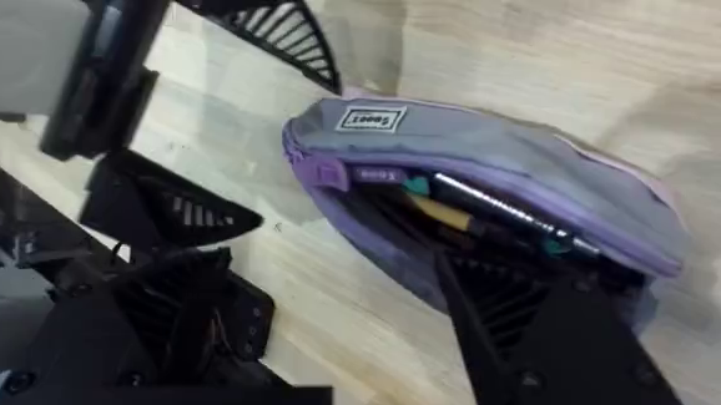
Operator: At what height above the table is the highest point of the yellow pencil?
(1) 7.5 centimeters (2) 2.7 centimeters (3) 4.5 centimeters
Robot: 3
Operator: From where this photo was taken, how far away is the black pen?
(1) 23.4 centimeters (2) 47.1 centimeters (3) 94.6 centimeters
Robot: 1
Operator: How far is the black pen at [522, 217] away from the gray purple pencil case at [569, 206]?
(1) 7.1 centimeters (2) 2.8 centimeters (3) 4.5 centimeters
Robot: 3
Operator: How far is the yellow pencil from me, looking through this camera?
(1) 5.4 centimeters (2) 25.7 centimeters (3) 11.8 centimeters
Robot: 2
